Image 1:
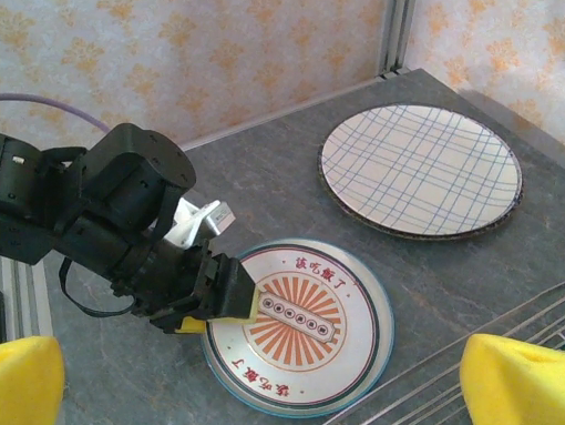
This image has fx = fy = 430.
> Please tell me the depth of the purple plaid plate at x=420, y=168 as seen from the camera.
Approximately 60.0 centimetres.
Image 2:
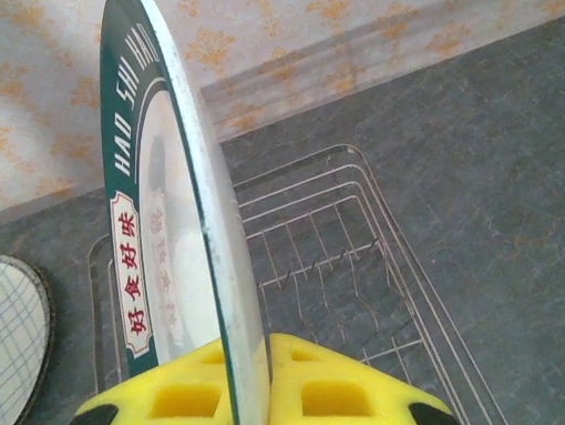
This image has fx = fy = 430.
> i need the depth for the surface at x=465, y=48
Around 58.1 centimetres.
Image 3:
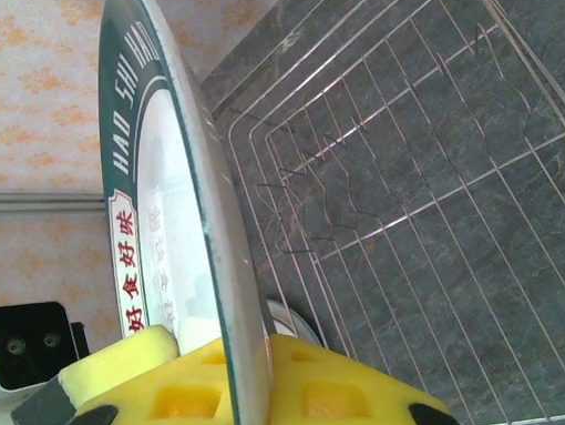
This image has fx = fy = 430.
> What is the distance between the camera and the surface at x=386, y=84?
46.3 centimetres, roughly.
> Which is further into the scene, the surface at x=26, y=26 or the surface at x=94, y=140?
The surface at x=94, y=140 is further.
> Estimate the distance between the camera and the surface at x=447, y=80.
About 42.0 centimetres.
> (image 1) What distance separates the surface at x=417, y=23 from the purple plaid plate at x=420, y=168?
About 33.3 centimetres apart.
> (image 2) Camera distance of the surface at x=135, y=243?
Somewhere near 20.0 centimetres.
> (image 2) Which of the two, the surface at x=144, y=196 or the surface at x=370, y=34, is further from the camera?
Farther: the surface at x=370, y=34
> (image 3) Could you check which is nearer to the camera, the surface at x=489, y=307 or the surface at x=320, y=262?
the surface at x=489, y=307
